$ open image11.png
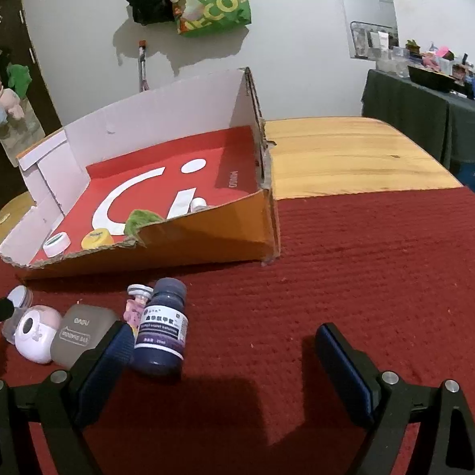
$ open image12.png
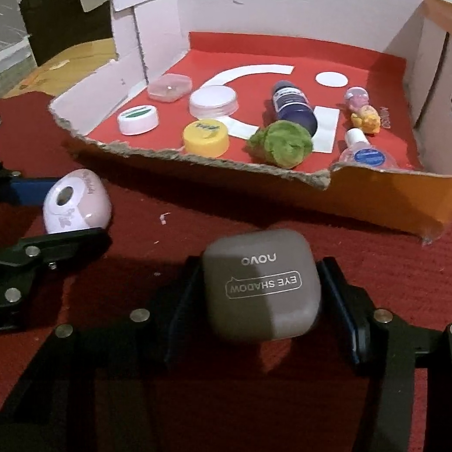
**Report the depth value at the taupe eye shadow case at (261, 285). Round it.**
10 centimeters

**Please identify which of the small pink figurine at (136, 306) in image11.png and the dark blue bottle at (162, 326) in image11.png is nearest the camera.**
the dark blue bottle

